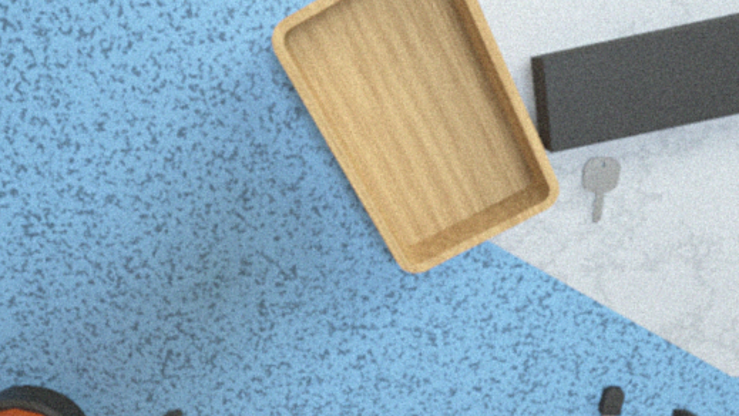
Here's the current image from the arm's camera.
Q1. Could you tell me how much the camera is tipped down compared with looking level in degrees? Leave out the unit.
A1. 70

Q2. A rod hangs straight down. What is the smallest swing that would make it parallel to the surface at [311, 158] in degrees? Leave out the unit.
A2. 90

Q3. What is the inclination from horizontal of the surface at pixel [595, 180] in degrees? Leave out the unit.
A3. 0

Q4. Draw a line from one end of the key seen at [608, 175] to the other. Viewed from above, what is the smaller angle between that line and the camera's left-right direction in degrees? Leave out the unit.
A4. 89

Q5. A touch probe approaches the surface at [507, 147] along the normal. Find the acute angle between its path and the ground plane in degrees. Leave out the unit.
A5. 90

